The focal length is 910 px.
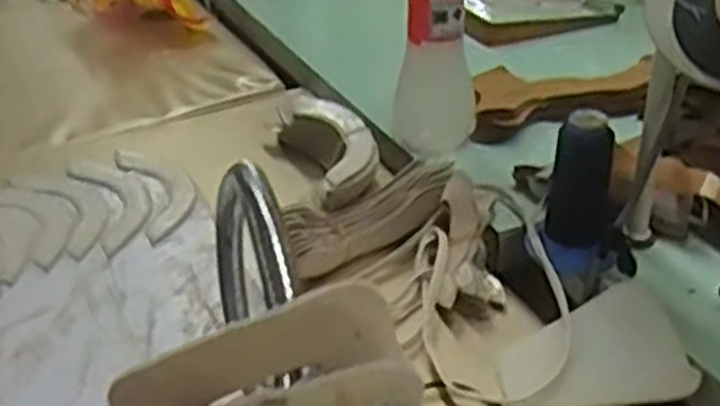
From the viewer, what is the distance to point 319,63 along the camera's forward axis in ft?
4.27

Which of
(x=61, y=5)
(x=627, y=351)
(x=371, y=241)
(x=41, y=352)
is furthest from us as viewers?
(x=61, y=5)

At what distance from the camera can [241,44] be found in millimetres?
1085

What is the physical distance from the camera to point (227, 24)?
1.11 metres

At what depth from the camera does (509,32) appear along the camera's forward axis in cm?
103.3

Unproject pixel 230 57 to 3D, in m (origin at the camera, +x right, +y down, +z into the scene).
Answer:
(-0.148, -0.166, 1.056)

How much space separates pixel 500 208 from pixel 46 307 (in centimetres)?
34.7

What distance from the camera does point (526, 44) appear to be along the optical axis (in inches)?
41.81

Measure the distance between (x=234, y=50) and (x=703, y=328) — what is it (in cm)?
67.1

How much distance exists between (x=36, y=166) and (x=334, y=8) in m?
0.53

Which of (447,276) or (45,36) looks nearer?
(447,276)

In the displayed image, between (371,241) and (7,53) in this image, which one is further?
(7,53)

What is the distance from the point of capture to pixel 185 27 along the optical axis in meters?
1.15

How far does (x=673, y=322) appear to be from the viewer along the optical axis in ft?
1.95

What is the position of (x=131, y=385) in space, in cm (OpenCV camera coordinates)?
(-5.0, 4.0, 20.4)

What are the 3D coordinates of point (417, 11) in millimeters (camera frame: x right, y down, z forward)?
(48, -160, 759)

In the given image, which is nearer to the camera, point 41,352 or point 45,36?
point 41,352

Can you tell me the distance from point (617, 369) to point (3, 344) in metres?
0.42

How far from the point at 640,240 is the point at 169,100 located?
1.709 ft

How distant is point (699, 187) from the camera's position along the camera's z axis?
2.128 ft

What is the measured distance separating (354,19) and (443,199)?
2.081 ft

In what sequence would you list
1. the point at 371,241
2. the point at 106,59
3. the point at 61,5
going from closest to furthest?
the point at 371,241 < the point at 106,59 < the point at 61,5

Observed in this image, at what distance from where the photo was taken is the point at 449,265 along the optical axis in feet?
2.21
